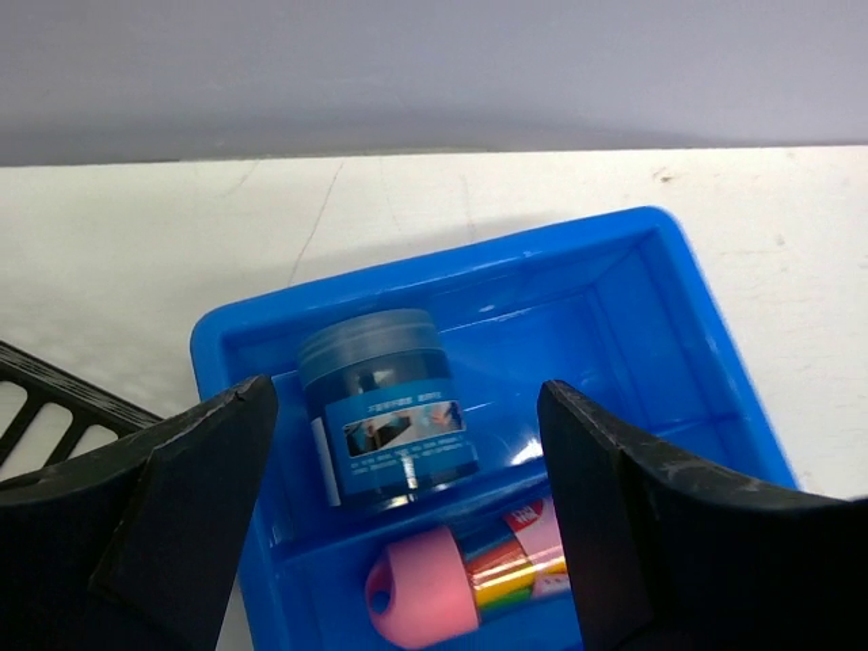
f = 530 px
### where is the pink-capped tube relative to the camera? answer as x, y, z in inches, using x right, y down, z forward.
(0.1, 3.9, 8.0)

### how far is the blue jar from the camera along each axis (x right, y down, z forward)? give three numbers in inches.
(-0.5, 1.1, 7.8)

